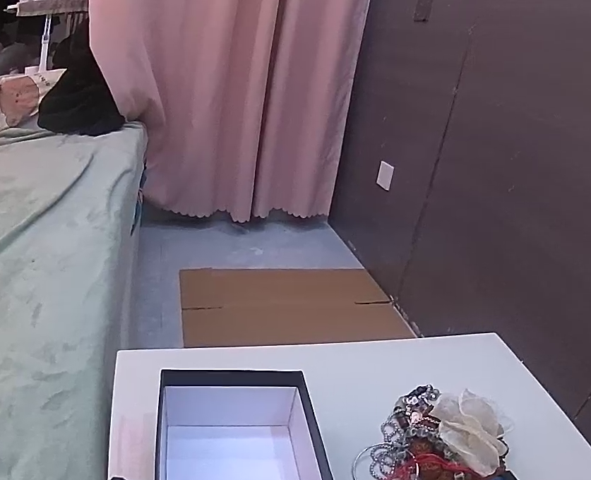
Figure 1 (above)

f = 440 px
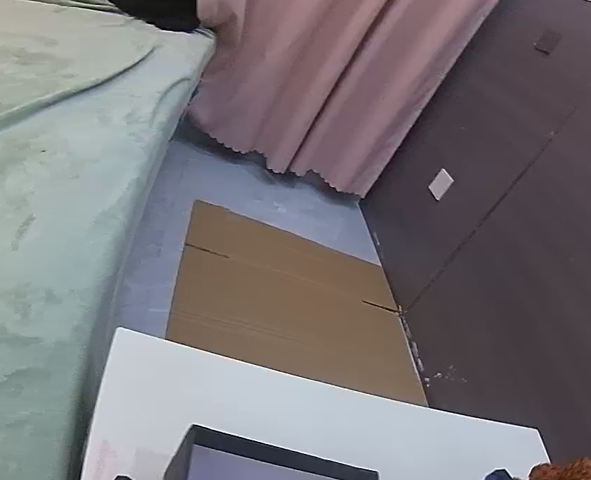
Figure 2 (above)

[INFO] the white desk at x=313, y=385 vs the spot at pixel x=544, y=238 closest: the white desk at x=313, y=385
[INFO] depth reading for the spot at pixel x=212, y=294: 1031 mm
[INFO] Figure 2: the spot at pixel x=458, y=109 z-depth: 1424 mm
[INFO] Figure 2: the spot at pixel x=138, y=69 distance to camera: 746 mm
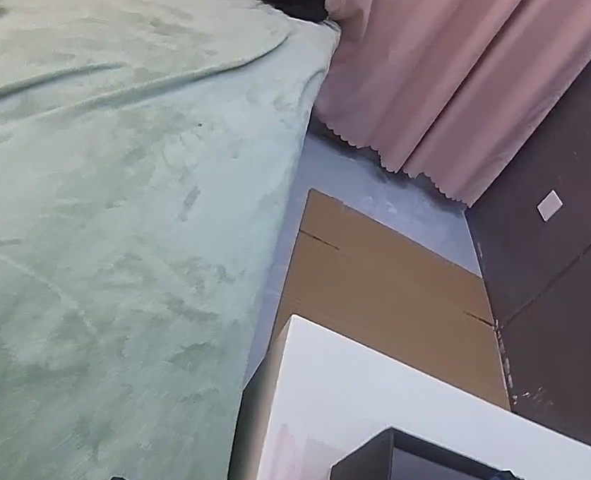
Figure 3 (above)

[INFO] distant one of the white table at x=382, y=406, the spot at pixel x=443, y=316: the spot at pixel x=443, y=316
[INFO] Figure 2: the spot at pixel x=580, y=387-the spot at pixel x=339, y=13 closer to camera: the spot at pixel x=580, y=387
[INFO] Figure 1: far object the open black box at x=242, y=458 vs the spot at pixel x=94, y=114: the spot at pixel x=94, y=114
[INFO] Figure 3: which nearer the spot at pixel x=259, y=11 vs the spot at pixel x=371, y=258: the spot at pixel x=259, y=11
